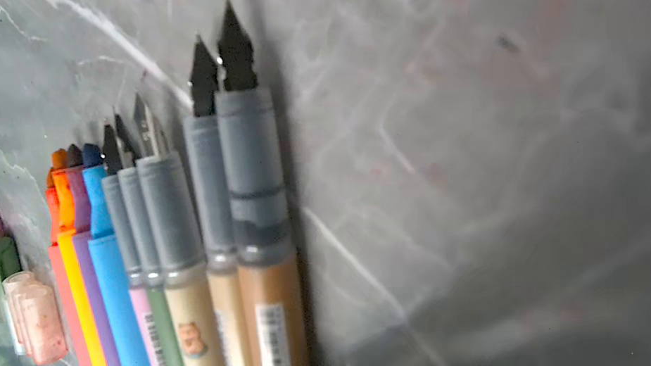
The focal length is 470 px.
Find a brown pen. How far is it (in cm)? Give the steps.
Pixel: (259, 207)
Opposite edges: (245, 305), (301, 298)
Apparent size = √((301 − 245)² + (305 − 298)²) = 56 px
Actual size ≈ 1.1 cm
Distance from the camera = focal length × actual size ÷ apparent size = 470 × 1.1 ÷ 56 = 9.2 cm
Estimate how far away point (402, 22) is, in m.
0.069
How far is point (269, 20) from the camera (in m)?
0.088
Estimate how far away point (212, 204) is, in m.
0.101
